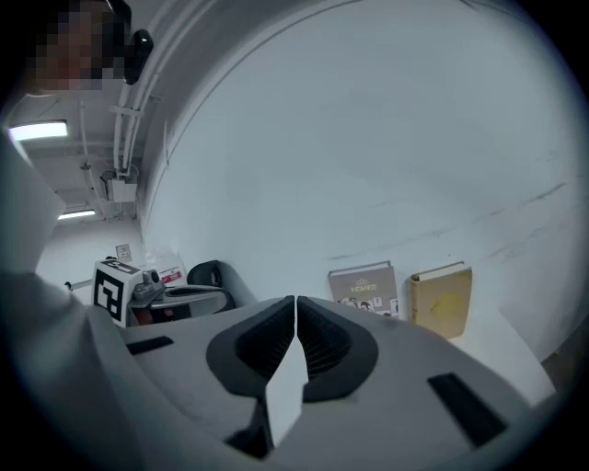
Query: I want to know how far the surface at 391,181 is from the surface at 333,204. Report lengths in cm. No need to be exact.
Result: About 16 cm apart.
Query: Measure how far the surface at 179,148 and the surface at 239,271 are from each other. Report lengths in cm. No need to be exact.
Result: Close to 112 cm.
Query: Please estimate how far the surface at 296,148 lies from the surface at 256,280. Report lengths in cm. No need to be exact.
Result: Best guess: 53 cm.
